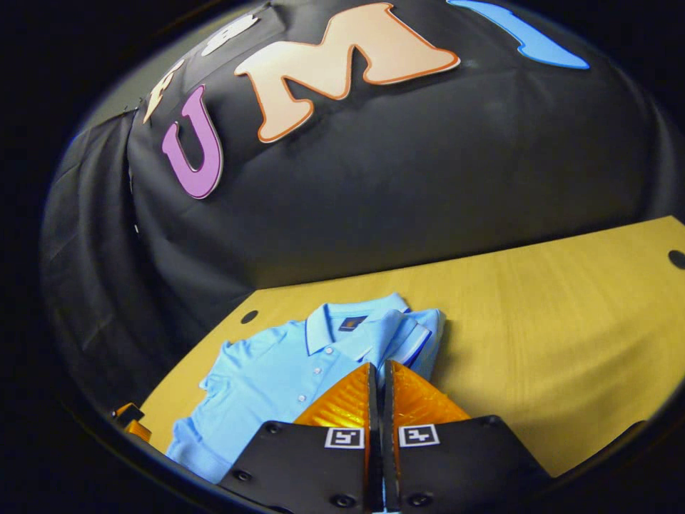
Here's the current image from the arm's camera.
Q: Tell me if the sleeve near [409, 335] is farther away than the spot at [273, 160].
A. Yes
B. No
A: B. No
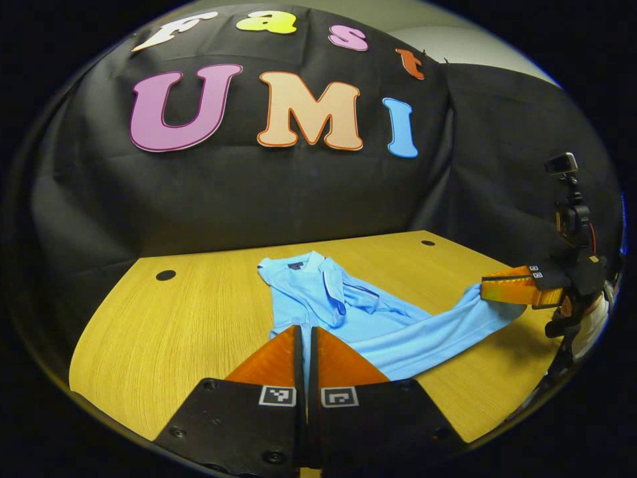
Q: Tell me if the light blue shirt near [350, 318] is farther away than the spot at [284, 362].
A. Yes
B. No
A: A. Yes
